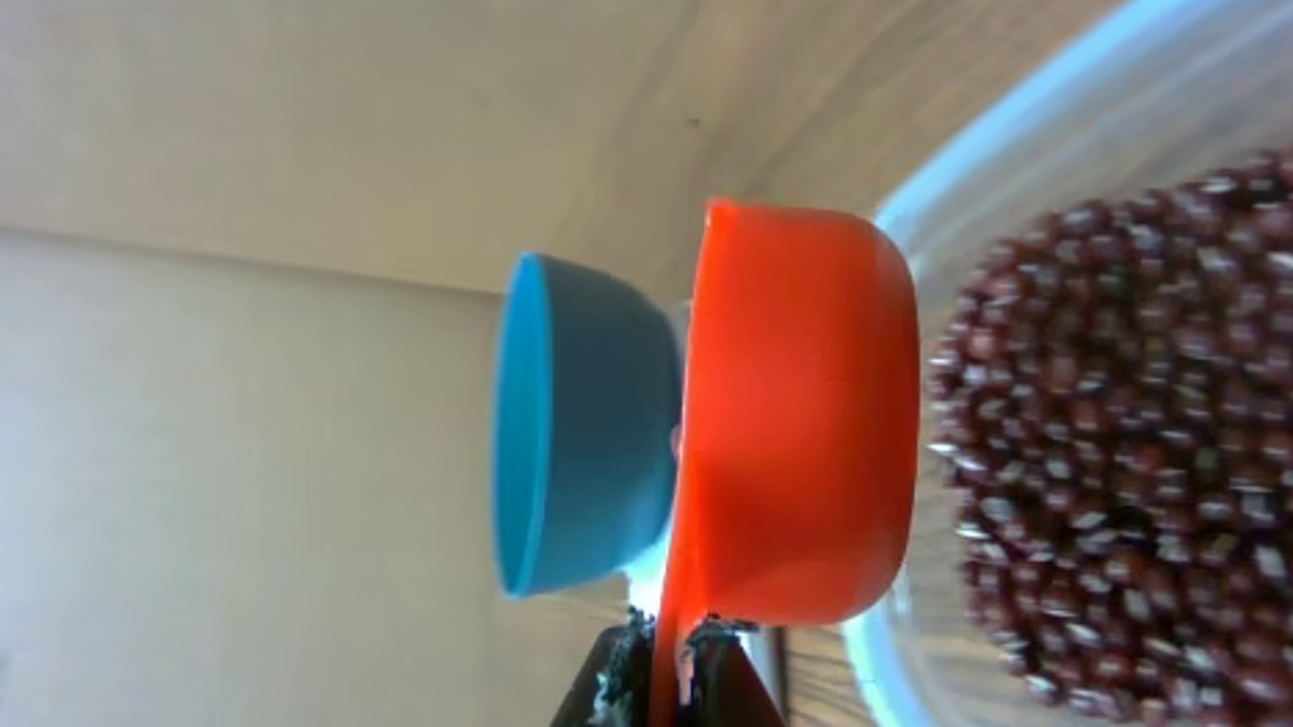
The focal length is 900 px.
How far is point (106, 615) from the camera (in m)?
1.060
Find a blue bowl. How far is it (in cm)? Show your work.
Pixel: (584, 352)
Endpoints: (577, 585), (594, 270)
Span in the image = sqrt((594 - 577)**2 + (585 - 270)**2) = 315 px
Real span ~ 14.0 cm
Depth = focal length * real span / span in the image = 900 * 14.0 / 315 = 40.0 cm
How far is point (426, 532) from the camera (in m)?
1.175
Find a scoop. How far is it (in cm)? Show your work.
Pixel: (799, 421)
Endpoints: (677, 489), (910, 515)
Span in the image = sqrt((910 - 677)**2 + (515 - 489)**2) = 234 px
Real span ~ 2.9 cm
Depth = focal length * real span / span in the image = 900 * 2.9 / 234 = 11.2 cm
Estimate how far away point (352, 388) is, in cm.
117.0
